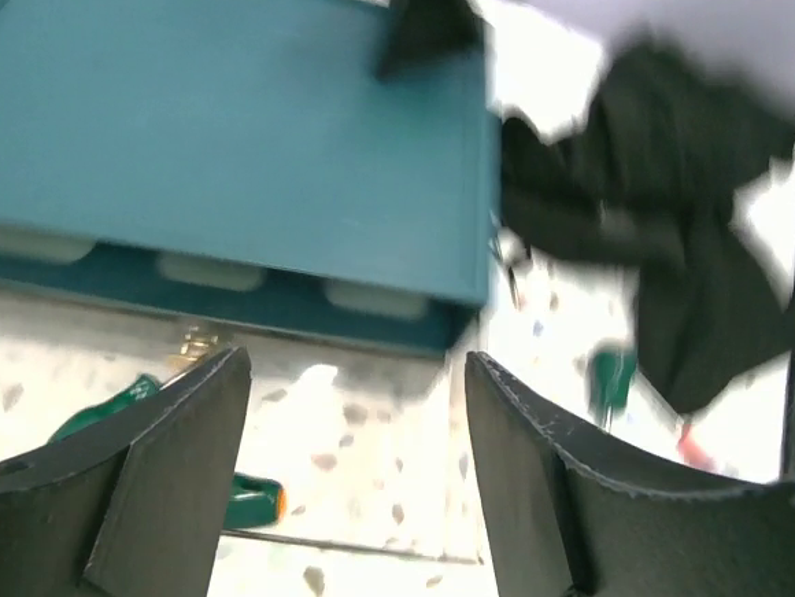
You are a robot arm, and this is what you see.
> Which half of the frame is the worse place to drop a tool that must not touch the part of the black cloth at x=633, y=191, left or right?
right
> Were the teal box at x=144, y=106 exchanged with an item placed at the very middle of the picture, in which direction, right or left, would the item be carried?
left
